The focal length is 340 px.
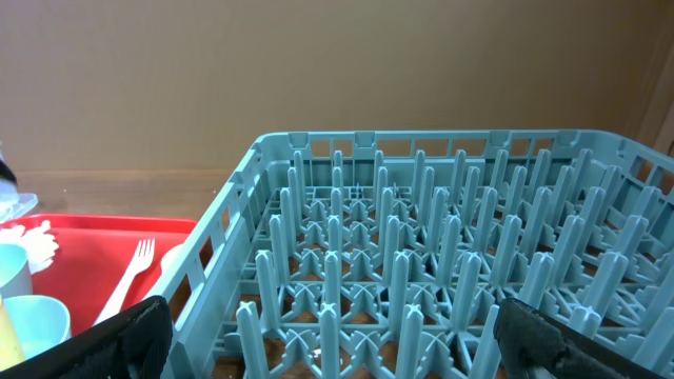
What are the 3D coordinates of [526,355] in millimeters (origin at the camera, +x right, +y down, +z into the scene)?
(46, 40, 81)

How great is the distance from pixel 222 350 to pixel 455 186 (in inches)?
13.41

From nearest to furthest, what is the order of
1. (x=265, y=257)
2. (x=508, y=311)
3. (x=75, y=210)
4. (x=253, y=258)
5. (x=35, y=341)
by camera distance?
(x=508, y=311) → (x=265, y=257) → (x=35, y=341) → (x=253, y=258) → (x=75, y=210)

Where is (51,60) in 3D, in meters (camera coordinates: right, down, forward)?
(-0.463, -0.210, 0.555)

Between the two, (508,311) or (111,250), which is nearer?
(508,311)

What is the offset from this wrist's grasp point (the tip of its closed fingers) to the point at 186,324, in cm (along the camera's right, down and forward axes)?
(-10.1, 5.9, 14.0)

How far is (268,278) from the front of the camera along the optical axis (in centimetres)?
25.3

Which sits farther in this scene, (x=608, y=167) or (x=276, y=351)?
(x=608, y=167)

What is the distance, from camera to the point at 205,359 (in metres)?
0.258

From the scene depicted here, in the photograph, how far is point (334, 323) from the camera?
20.0 cm

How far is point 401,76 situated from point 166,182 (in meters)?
0.436

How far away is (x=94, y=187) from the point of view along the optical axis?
57.3cm

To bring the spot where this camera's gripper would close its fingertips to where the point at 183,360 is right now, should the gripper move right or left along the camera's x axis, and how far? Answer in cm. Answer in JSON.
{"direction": "left", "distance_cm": 10.0}

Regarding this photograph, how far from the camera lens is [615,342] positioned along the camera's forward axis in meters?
0.277

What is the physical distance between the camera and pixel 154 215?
492mm

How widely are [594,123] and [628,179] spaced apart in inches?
8.54

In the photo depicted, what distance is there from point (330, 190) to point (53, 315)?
13.01 inches

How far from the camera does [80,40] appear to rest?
1.773 feet

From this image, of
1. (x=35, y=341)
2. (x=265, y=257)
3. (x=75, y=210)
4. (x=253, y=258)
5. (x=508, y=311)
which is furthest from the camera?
(x=75, y=210)

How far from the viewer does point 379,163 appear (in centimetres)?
48.3

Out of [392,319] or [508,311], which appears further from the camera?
[392,319]

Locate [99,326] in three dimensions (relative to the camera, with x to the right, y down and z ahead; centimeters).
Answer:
(-5.0, 2.9, 7.2)

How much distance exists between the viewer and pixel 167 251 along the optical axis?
406 mm

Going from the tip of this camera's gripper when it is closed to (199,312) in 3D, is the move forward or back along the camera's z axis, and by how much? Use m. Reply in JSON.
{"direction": "forward", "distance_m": 0.158}

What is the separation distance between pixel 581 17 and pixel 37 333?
760mm

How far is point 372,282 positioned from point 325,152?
8.75 inches

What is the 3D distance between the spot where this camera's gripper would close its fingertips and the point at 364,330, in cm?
20.7
